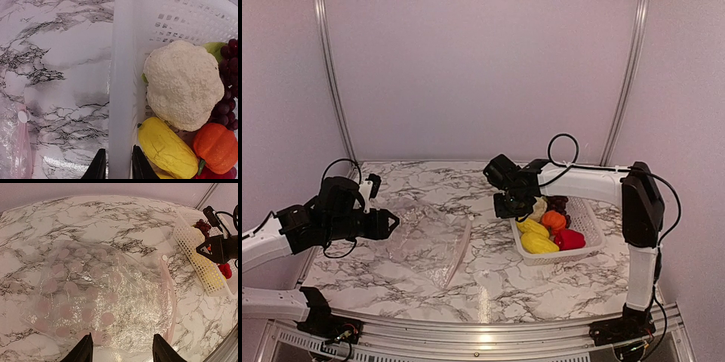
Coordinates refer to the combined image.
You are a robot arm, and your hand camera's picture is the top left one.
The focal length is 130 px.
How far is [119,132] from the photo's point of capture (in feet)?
0.23

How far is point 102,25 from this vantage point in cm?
18.8

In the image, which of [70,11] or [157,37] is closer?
[157,37]

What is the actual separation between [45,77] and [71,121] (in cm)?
7.8

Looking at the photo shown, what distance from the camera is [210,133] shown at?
12.2 cm

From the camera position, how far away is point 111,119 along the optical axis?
0.07m

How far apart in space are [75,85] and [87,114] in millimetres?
44

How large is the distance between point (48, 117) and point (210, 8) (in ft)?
0.85

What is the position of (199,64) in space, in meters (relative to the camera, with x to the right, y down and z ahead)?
(0.081, -0.023, 0.105)

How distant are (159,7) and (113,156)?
5.47 inches

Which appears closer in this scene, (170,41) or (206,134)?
(206,134)

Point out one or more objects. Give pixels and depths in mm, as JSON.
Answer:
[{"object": "cauliflower", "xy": [182, 85], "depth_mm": 110}]

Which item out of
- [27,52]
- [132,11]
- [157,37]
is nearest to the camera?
[132,11]

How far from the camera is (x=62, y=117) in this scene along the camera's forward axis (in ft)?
0.56

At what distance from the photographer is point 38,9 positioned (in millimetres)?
186

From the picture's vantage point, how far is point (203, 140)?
122 millimetres

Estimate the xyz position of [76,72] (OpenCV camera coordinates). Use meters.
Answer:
(-0.058, -0.023, 0.179)

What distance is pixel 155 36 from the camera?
15.5cm
